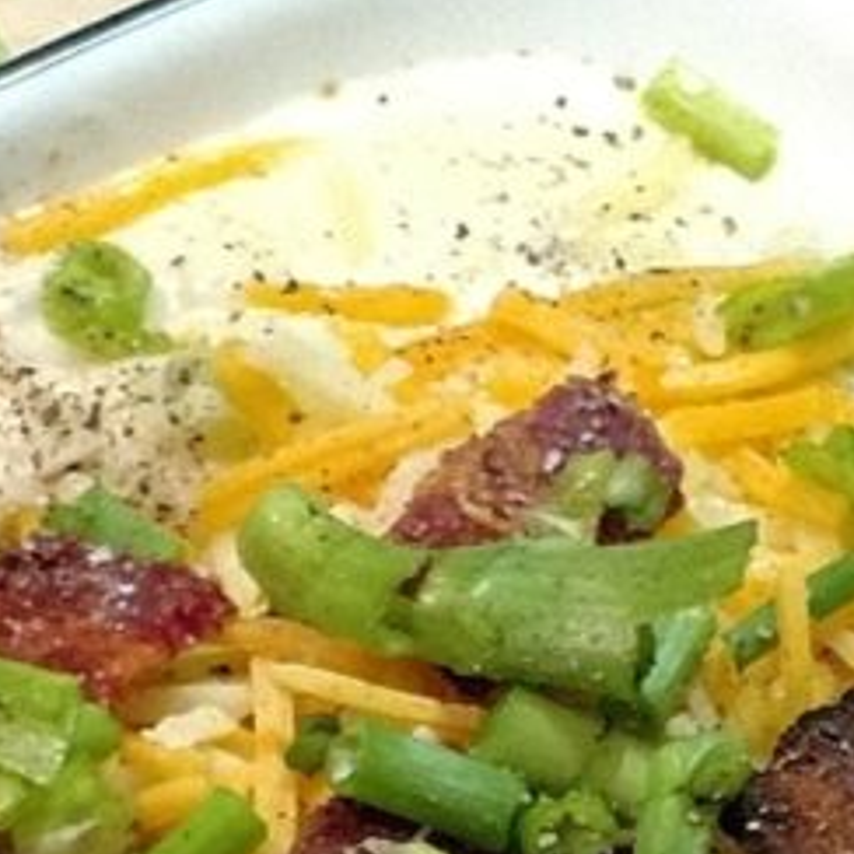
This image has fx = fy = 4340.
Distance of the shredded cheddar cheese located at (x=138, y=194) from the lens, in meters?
The depth is 0.408 m.
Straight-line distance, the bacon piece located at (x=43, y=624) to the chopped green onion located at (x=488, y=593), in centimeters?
Estimated: 3.8 cm.
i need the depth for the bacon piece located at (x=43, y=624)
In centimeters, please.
36.2 cm.
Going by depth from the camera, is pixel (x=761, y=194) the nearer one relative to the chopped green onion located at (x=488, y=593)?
No.
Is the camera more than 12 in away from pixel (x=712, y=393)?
Yes.
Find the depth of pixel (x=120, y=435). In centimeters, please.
Approximately 38.6 cm.
